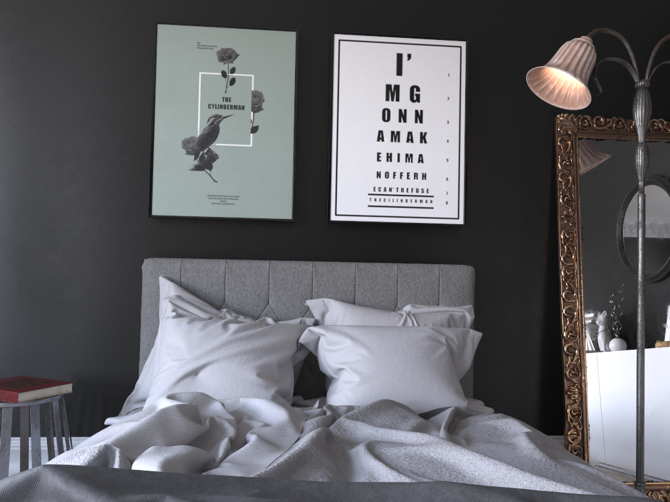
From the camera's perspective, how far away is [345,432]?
1923 millimetres

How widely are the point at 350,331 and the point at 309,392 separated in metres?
0.56

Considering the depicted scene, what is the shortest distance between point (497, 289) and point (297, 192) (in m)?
1.28

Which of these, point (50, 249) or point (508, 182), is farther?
point (508, 182)

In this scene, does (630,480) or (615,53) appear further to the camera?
(615,53)

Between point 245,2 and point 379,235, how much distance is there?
1.51 metres

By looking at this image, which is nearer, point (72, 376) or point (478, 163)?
point (72, 376)

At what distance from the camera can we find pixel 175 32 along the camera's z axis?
10.4 feet

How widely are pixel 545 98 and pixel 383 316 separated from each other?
134 centimetres

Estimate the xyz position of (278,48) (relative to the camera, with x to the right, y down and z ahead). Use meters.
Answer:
(-0.31, -1.19, 3.22)

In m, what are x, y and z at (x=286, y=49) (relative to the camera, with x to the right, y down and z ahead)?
(-0.27, -1.19, 3.23)

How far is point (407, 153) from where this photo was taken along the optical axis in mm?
3272

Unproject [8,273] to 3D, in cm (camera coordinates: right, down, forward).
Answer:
(-176, 6, 312)

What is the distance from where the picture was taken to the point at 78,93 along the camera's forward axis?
3.17 meters

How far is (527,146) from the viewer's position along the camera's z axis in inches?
133

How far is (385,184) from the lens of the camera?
325 centimetres

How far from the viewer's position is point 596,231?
332cm

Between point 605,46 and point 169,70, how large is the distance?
2.53m

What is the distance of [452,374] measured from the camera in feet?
8.50

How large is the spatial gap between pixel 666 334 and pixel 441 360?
5.13 feet

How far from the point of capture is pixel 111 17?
3200 mm
